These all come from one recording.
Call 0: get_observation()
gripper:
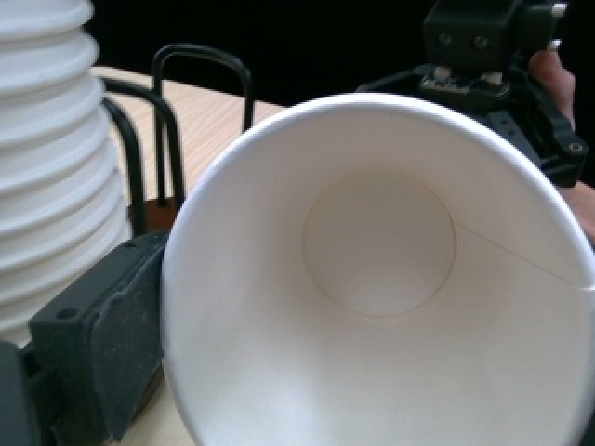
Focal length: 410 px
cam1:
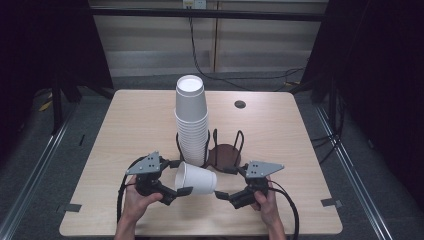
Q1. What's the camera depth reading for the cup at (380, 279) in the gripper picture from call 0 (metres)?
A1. 0.106 meters

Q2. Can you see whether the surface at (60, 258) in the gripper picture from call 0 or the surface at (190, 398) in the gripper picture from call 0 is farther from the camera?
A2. the surface at (60, 258) in the gripper picture from call 0

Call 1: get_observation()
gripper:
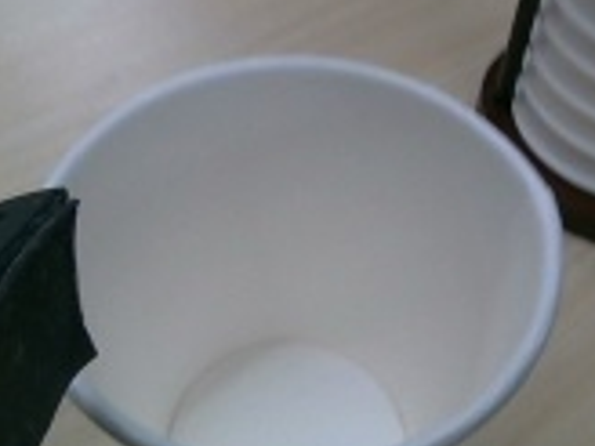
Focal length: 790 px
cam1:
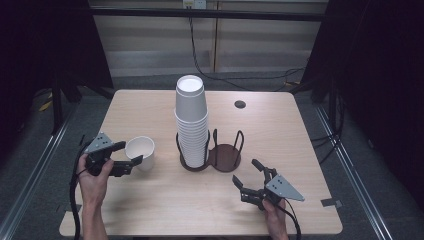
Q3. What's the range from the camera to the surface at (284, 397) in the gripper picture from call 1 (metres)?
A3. 0.212 meters

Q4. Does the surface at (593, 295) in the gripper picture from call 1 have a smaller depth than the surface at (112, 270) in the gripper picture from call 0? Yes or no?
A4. no

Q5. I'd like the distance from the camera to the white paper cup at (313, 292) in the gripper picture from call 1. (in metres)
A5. 0.205 meters

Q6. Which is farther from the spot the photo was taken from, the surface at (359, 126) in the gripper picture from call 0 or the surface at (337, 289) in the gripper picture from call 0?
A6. the surface at (337, 289) in the gripper picture from call 0

